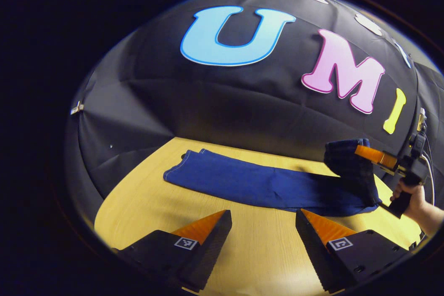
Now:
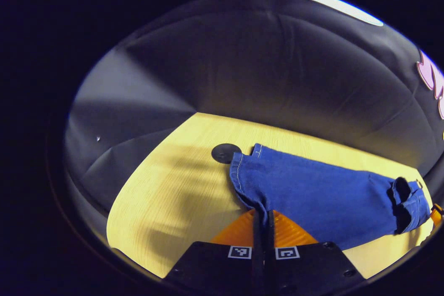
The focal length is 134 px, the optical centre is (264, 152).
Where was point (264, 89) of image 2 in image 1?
[203, 121]
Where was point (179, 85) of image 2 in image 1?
[165, 119]
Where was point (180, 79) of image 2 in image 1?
[165, 116]
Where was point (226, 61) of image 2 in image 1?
[185, 109]
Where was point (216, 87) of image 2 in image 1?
[182, 121]
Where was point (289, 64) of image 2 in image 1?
[211, 108]
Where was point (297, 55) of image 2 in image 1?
[213, 103]
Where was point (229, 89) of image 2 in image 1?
[188, 122]
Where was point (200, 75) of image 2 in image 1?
[175, 115]
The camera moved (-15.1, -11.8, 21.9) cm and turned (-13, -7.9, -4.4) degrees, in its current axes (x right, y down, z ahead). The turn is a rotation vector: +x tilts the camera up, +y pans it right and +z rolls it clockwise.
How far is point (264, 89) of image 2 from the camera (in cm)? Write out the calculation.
Match in image 1: (203, 121)
Lens distortion: too large to triangulate
Depth ≈ 21.8 cm
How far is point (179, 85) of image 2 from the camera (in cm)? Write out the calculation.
Match in image 1: (165, 119)
Lens distortion: too large to triangulate
Depth ≈ 20.9 cm
